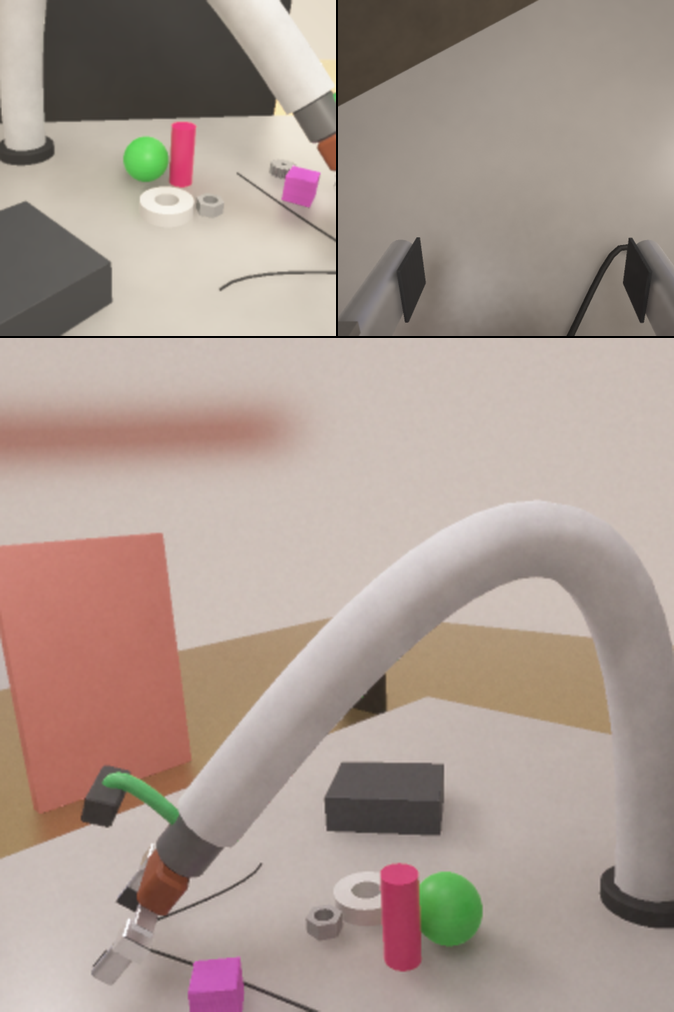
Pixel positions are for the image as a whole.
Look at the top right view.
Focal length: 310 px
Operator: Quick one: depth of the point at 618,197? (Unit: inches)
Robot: Looks like 7.2in.
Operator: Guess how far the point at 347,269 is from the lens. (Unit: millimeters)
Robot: It's roughly 165mm from the lens.
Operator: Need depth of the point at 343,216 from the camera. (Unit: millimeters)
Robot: Its depth is about 175mm.
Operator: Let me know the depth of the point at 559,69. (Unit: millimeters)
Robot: Looks like 217mm.
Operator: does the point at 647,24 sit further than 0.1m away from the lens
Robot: Yes.
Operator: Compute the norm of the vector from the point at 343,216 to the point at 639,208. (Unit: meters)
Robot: 0.169m or so.
